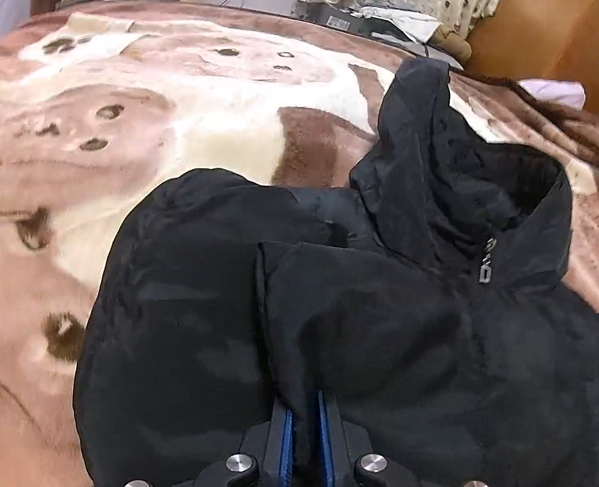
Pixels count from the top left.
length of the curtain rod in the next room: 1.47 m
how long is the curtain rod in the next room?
the curtain rod in the next room is 1.47 m long.

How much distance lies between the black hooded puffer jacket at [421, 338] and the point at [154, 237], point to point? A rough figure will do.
approximately 129 millimetres

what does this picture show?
a black jacket lies on a brown, pink and cream patterned fuzzy blanket, with gripper fingers at the bottom edge and some clutter in the background.

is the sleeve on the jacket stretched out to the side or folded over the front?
folded over the front

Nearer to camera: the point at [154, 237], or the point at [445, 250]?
the point at [154, 237]

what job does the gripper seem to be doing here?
it looks like it's folding a jacket.

